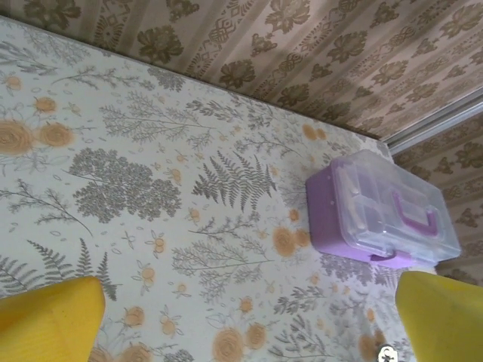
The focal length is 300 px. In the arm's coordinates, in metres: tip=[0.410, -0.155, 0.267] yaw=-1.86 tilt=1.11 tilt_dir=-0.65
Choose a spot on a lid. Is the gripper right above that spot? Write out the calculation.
Lid: pixel (393, 213)
Going straight down, the gripper lands at: (95, 334)
Error right in the picture ≈ 0.354 m
Error up in the picture ≈ 0.164 m
Picture right, in the arm's axes = (cos(yaw), sin(yaw)) = (cos(-1.86), sin(-1.86)) = (-0.285, -0.958)
Picture up, in the arm's axes = (-sin(yaw), cos(yaw)) = (0.958, -0.285)
Move = error right × picture right + error up × picture up = 0.354 × (-0.285, -0.958) + 0.164 × (0.958, -0.285) = (0.056, -0.386) m
Goal = tip + move = (0.410, -0.155) + (0.056, -0.386) = (0.466, -0.541) m
Length of the move = √(0.056² + (-0.386)²) = 0.390 m
Lined up (within 0.02 m)? 0.390 ≥ 0.02, so no
